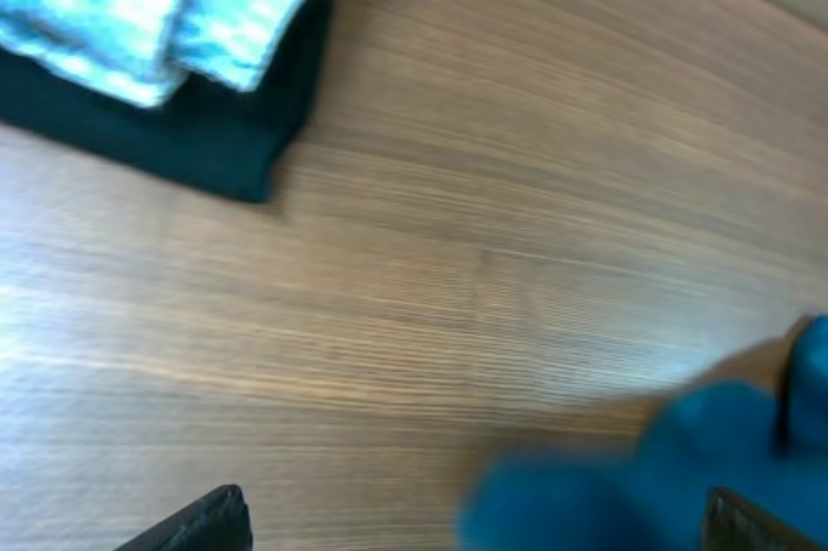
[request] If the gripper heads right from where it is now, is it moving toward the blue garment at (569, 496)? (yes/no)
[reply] yes
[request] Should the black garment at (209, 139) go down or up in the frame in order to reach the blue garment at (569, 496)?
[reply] down
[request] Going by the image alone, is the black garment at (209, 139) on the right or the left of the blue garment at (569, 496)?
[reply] left
